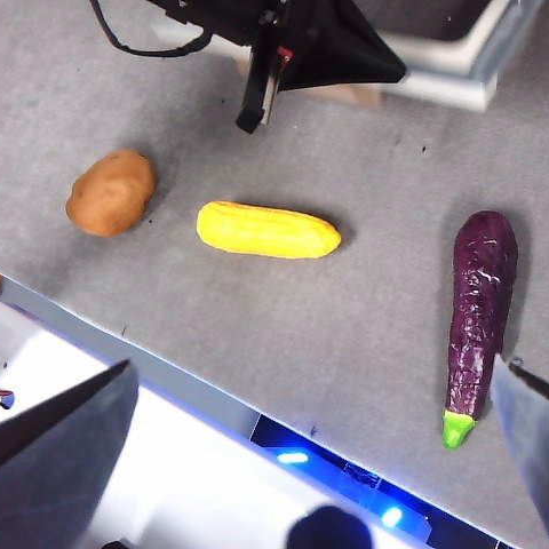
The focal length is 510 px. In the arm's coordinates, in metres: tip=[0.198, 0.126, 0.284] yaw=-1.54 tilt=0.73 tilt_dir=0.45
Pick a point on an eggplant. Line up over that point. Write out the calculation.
Eggplant: at (485, 251)
Going straight down, the gripper lands at: (441, 406)
Error right in the image ≈ 0.038 m
Error up in the image ≈ 0.103 m
Image right, in the arm's axes = (cos(yaw), sin(yaw)) = (cos(-1.54), sin(-1.54)) = (0.031, -1.000)
Image up, in the arm's axes = (-sin(yaw), cos(yaw)) = (1.000, 0.031)
Move = error right × image right + error up × image up = 0.038 × (0.031, -1.000) + 0.103 × (1.000, 0.031) = (0.104, -0.035) m
Target = tip + move = (0.198, 0.126) + (0.104, -0.035) = (0.302, 0.091) m
Length of the move = √(0.104² + (-0.035)²) = 0.110 m
Lined up before moving (within 0.02 m)? 0.110 ≥ 0.02, so no
